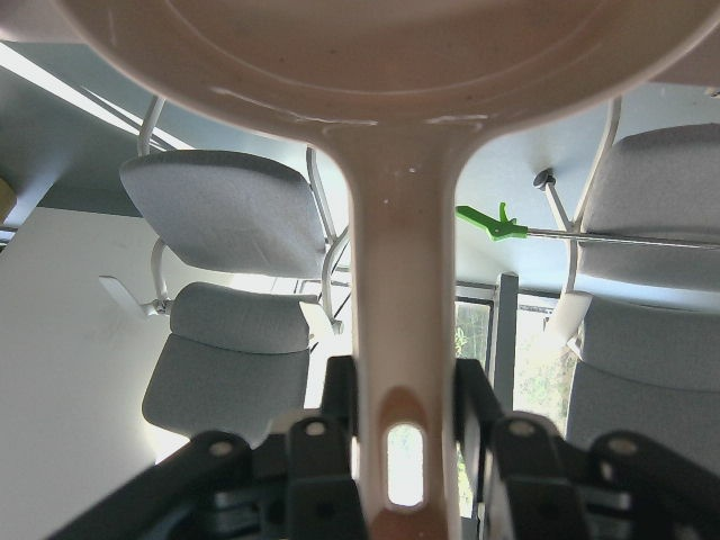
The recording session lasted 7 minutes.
<question>What's the distance to the surface at (590, 188) from the camera position in metres? Format: JSON</question>
<answer>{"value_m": 1.06}</answer>
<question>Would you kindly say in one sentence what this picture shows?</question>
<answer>The picture shows a glossy pinkish-beige object with a long handle close to the camera, in a room with grey chairs that appear upside down.</answer>
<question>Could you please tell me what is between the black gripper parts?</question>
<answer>The handle of a pinkish-beige object</answer>
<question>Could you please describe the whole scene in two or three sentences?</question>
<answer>A shiny pinkish-beige object with a wide rounded end and a slotted handle fills the middle of the view, with black gripper parts on either side of the handle. Behind it are grey office chairs that appear upside down, along with a bright green handle on a thin metal rod. Daylight comes in through windows near the bottom of the picture.</answer>
<question>i need the depth for the surface at (6, 456)
In metres, please. Format: JSON</question>
<answer>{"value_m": 1.48}</answer>
<question>Could you estimate how far the point located at (405, 282) is from the camera in metres? Format: JSON</question>
<answer>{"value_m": 0.14}</answer>
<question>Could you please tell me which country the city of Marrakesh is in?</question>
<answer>Marrakesh is in Morocco.</answer>
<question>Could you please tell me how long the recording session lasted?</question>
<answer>7 minutes</answer>
